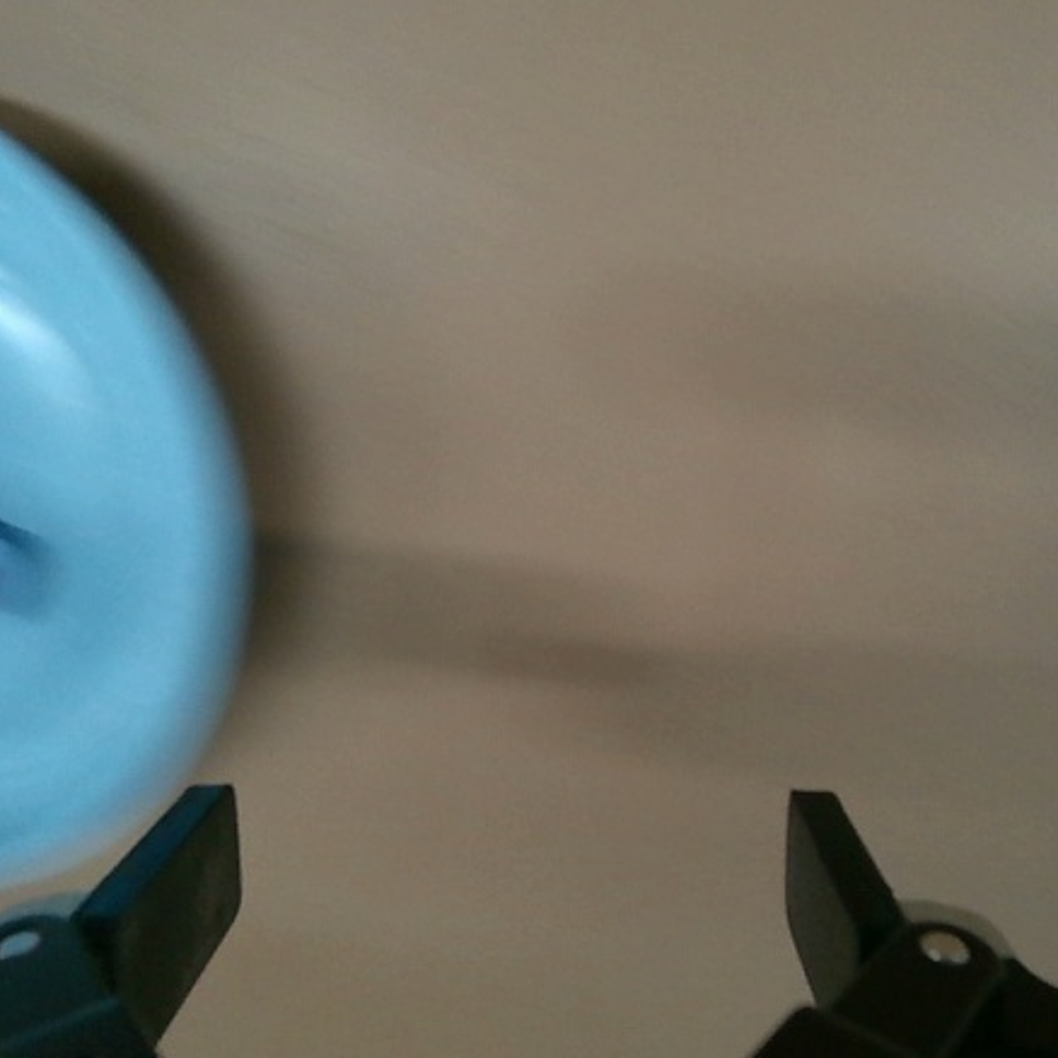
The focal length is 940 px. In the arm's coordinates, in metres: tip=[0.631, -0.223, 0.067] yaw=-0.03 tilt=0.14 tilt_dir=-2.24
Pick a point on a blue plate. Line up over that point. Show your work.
Blue plate: pixel (18, 515)
Going straight down, the gripper lands at: (552, 680)
Gap right in the image ≈ -0.131 m
Gap up in the image ≈ 0.044 m
Image right, in the arm's axes = (cos(yaw), sin(yaw)) = (cos(-0.03), sin(-0.03)) = (1.000, -0.030)
Image up, in the arm's axes = (-sin(yaw), cos(yaw)) = (0.030, 1.000)
Move = gap right * image right + gap up * image up = -0.131 * (1.000, -0.030) + 0.044 * (0.030, 1.000) = (-0.130, 0.048) m
Target = tip + move = (0.631, -0.223) + (-0.130, 0.048) = (0.501, -0.175) m
Distance to move = sqrt((-0.130)^2 + 0.048^2) = 0.139 m
Lined up before the move (within 0.02 m)? 0.139 >= 0.02, so no
